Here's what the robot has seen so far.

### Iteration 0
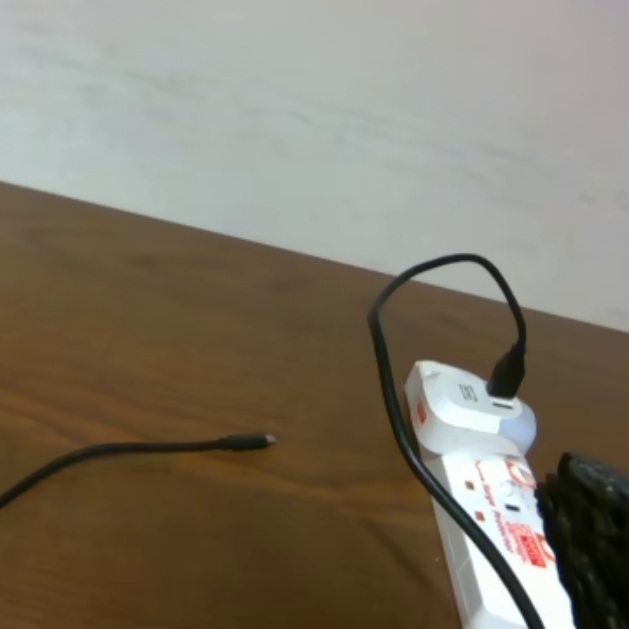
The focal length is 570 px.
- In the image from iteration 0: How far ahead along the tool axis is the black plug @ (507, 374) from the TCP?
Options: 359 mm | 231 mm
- 231 mm
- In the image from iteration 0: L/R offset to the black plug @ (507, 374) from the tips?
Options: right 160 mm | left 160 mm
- right 160 mm

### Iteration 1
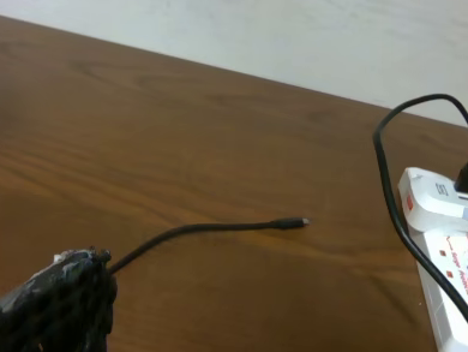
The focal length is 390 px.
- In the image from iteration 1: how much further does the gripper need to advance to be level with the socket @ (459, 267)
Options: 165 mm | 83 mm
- 165 mm

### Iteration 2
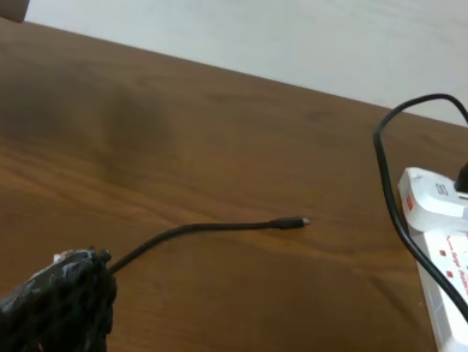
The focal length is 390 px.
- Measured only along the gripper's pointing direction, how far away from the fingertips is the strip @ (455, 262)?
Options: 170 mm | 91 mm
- 170 mm
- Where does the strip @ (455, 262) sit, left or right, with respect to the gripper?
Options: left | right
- right

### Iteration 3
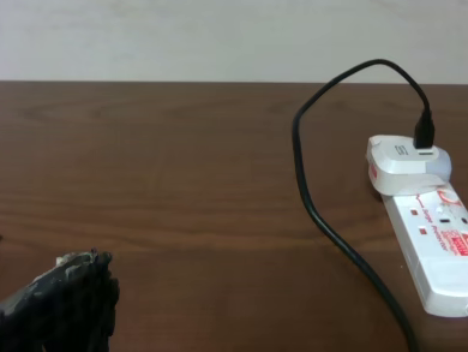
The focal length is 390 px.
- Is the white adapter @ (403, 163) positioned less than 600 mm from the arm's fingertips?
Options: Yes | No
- Yes

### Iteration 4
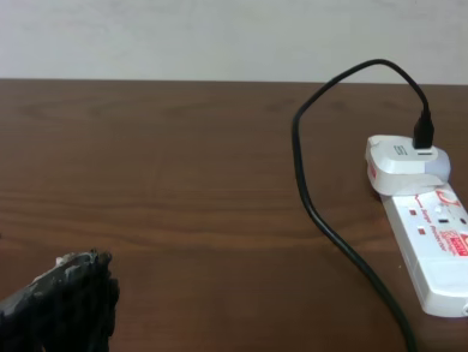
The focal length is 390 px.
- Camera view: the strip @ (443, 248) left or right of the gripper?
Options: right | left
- right
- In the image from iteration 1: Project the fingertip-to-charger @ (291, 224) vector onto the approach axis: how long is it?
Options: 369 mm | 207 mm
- 207 mm
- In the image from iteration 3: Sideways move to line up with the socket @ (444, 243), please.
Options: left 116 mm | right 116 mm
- right 116 mm
